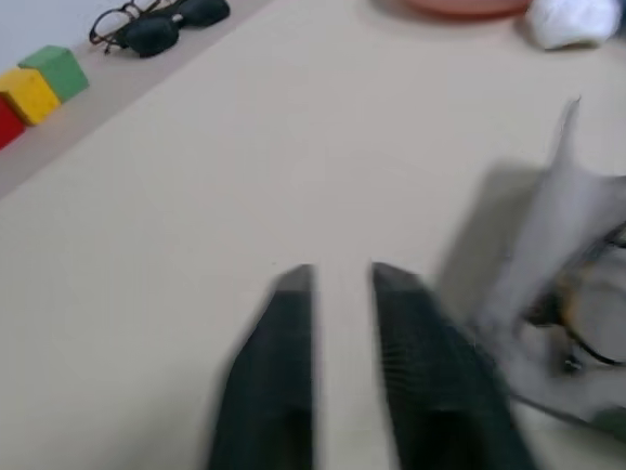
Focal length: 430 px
Which of the spot at pixel column 552, row 27 and the spot at pixel column 625, row 310 is the camera farther from? The spot at pixel column 552, row 27 is farther.
The spot at pixel column 356, row 3 vs the spot at pixel column 587, row 376: how much deeper into the scene is the first? Round it. 11 inches more distance.
Tell me if the spot at pixel column 31, row 48 is beyond 50 inches from the camera. Nope
Could you estimate how far the spot at pixel column 578, row 308 is from the camera? Round it. That's 8 inches.
Less than 6 inches from the camera: is that where the spot at pixel column 569, row 317 is? Nope
